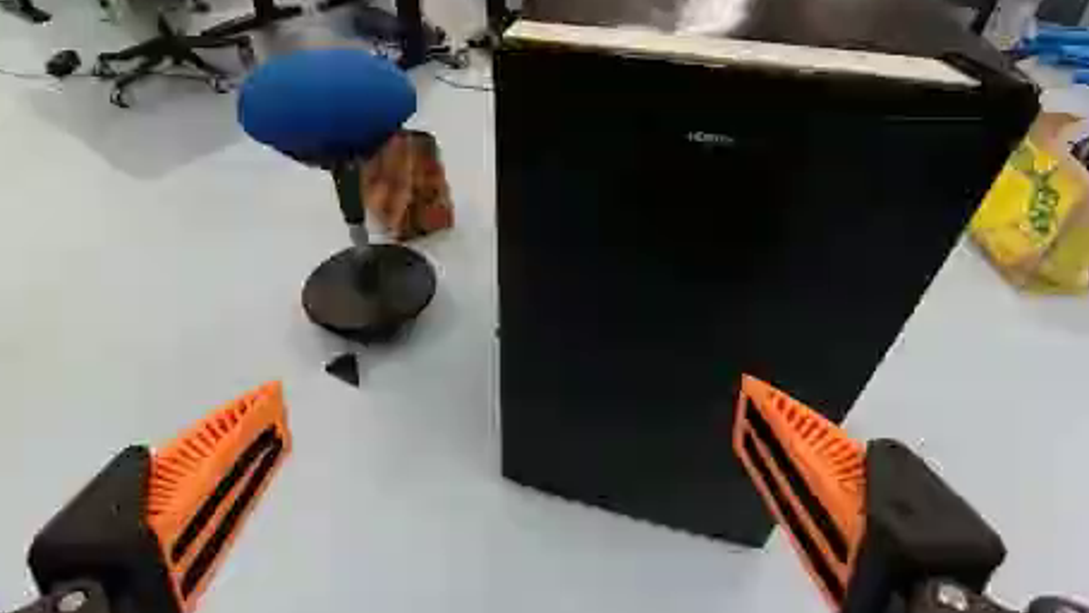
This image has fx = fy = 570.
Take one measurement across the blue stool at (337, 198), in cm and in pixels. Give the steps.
Physical span ≈ 58.9 cm
Endpoints: (322, 51), (352, 339)
Span in the image = √((352 − 322)² + (339 − 51)²) = 290 px
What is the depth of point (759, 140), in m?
0.53
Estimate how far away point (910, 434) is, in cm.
112.2
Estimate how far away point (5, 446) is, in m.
1.12
